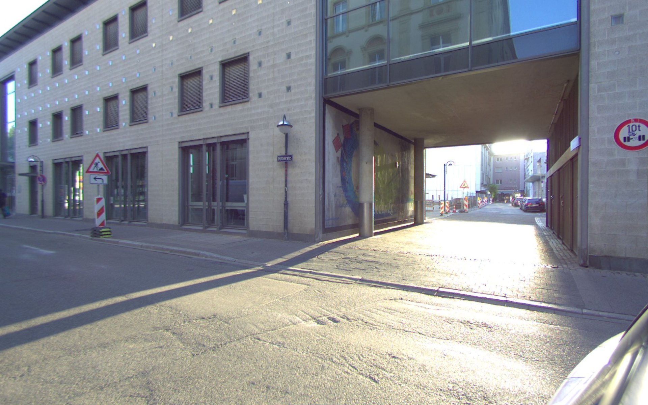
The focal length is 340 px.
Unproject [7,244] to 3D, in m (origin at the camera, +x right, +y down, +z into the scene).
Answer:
(-9.16, 1.30, 9.84)

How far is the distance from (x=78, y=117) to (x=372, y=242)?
1791cm

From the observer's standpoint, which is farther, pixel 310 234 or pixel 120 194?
pixel 120 194

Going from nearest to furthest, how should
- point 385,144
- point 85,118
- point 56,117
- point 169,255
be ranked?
point 169,255, point 385,144, point 85,118, point 56,117

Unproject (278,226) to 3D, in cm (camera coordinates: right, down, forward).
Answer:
(-130, 84, 1065)

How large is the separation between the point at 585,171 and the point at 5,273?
1113 centimetres

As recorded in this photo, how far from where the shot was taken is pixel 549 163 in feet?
54.7

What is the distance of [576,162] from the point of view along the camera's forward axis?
8553mm

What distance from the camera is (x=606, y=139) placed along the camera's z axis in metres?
6.38

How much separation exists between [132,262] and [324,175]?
5.47m

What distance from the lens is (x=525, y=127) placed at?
14845 millimetres

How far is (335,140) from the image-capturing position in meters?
10.6

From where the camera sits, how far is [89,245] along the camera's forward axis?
33.3 feet

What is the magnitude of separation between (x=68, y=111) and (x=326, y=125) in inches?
655

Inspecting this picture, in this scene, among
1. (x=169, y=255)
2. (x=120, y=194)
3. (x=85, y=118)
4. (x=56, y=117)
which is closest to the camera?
(x=169, y=255)

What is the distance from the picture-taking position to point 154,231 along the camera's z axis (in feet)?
42.5

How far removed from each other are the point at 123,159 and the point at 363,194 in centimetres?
1178

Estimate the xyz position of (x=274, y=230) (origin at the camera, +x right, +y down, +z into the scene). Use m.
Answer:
(-1.46, 0.99, 10.75)

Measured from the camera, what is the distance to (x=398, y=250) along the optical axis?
833 centimetres

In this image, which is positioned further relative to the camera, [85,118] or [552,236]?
[85,118]

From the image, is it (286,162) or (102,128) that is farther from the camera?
(102,128)

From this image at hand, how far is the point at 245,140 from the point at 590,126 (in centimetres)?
939

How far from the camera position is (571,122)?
942 cm
